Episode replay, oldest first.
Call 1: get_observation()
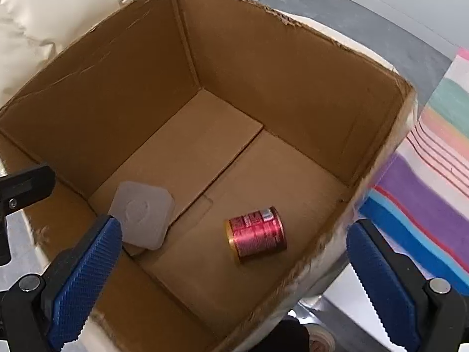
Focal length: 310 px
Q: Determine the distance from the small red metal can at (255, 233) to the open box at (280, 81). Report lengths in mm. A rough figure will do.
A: 170
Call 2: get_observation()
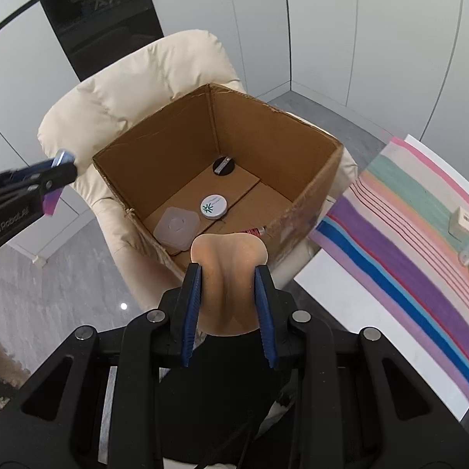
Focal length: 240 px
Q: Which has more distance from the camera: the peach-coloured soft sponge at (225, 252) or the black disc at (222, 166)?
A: black disc
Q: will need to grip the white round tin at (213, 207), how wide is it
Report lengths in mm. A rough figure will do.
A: 59
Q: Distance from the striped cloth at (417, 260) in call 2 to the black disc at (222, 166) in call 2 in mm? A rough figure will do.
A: 480
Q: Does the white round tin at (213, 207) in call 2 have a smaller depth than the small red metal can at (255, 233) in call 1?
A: no
